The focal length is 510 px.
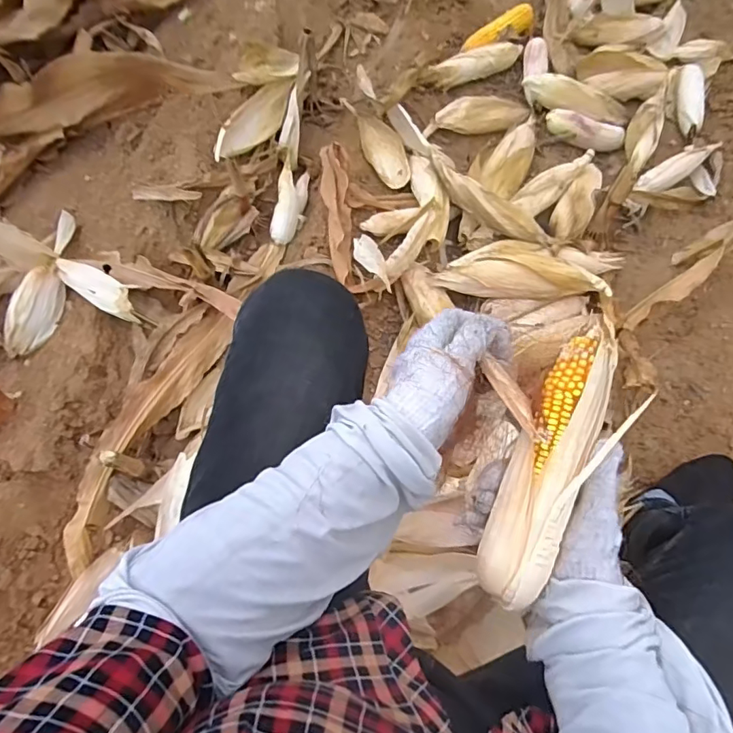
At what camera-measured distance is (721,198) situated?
1.056m

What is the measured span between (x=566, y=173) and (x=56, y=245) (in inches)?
38.65

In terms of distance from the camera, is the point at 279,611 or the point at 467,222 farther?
the point at 467,222

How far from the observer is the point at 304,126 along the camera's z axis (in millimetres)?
1149

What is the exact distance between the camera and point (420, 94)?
1125mm

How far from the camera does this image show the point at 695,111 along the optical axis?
1.120 meters

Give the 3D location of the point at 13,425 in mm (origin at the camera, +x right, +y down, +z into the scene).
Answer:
(-596, 100, 855)

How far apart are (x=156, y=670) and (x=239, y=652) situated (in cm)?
6.6

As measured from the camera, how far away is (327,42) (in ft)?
3.937

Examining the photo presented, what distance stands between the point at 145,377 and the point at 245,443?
1.713ft

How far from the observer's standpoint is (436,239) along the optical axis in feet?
3.070

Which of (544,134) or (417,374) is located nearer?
(417,374)

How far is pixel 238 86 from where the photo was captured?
1.051 metres

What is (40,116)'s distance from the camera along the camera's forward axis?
1041mm

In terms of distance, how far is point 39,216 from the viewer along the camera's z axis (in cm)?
104.4

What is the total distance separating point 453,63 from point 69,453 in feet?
3.608

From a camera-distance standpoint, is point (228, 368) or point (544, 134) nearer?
point (228, 368)

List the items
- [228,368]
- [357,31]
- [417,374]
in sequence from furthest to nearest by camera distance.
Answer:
[357,31] → [228,368] → [417,374]

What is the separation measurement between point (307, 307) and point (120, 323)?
628 mm

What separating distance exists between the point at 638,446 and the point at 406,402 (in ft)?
2.255

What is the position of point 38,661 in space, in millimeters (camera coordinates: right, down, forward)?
(-175, 157, 270)

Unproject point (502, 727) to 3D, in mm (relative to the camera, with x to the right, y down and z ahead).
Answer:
(94, 249, 351)

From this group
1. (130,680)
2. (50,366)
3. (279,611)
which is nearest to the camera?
(130,680)
